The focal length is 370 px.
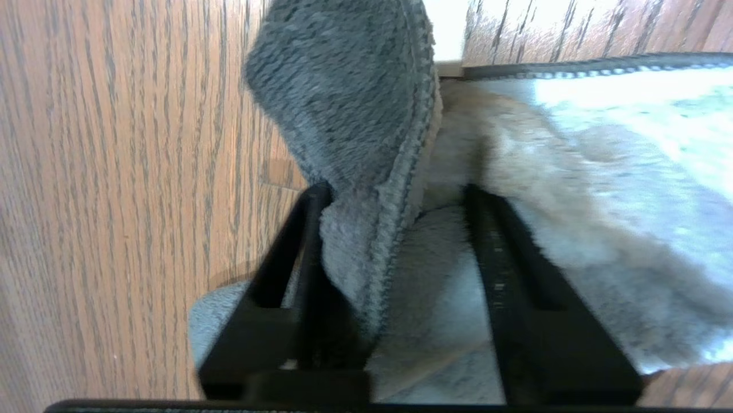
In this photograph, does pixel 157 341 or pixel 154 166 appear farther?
pixel 157 341

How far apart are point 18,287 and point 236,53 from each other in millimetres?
200

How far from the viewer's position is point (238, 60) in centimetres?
12.7

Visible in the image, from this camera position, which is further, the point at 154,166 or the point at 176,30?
the point at 154,166

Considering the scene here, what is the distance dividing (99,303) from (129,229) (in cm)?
5.8

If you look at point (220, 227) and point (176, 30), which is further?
point (220, 227)

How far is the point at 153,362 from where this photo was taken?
0.20m

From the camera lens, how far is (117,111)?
147 mm

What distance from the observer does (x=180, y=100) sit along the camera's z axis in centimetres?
13.8

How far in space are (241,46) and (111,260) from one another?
127 millimetres

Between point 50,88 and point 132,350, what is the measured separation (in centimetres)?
13.7

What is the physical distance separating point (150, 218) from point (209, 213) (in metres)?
0.03

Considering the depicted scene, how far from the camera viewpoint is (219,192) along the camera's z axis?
14.8 centimetres

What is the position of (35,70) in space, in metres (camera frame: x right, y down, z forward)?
(-0.135, -0.054, 0.151)

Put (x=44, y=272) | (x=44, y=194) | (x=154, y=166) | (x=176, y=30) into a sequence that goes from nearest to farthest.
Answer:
1. (x=176, y=30)
2. (x=154, y=166)
3. (x=44, y=194)
4. (x=44, y=272)

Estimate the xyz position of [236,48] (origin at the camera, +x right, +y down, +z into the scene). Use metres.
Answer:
(-0.043, -0.052, 0.126)

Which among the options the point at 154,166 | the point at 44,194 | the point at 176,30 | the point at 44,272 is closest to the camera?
the point at 176,30

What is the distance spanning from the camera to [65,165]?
0.17 m

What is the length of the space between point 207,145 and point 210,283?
6.4 cm

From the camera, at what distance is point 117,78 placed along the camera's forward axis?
0.14 meters

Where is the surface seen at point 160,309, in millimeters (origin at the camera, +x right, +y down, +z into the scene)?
(-101, 53, 182)

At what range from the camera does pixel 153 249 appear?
0.17 meters

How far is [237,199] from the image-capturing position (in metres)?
0.15
